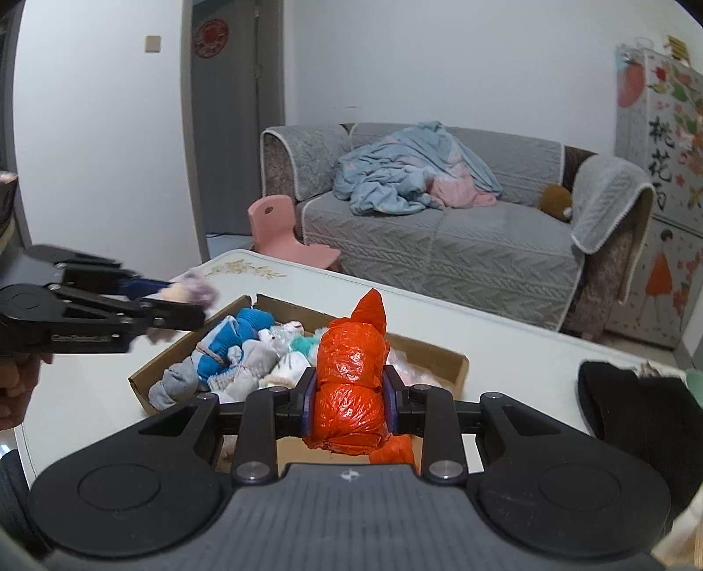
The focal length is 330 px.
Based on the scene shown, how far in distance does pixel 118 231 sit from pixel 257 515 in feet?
4.946

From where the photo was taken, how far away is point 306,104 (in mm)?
1840

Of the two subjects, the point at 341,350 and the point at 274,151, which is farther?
the point at 274,151

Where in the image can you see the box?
[457,367]

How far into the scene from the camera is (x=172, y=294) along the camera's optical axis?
0.627ft

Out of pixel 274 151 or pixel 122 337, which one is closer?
pixel 122 337

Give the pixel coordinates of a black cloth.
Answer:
[633, 409]

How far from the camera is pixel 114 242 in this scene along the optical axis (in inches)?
44.38

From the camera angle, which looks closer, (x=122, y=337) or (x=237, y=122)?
(x=122, y=337)

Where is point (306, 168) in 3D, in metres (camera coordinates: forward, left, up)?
(1.395, 0.193, 0.595)

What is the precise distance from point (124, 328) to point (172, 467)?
115mm

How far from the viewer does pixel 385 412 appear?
117 millimetres

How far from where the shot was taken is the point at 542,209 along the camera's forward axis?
51.01 inches

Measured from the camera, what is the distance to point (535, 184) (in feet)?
4.347

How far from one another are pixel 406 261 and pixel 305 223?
18.77 inches

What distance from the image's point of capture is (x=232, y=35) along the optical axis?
5.179 feet

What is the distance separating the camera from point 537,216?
121.3cm

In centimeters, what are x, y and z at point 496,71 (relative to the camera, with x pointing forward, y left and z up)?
(125.5, -76.8, 118.4)

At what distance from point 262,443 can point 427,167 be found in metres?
1.461
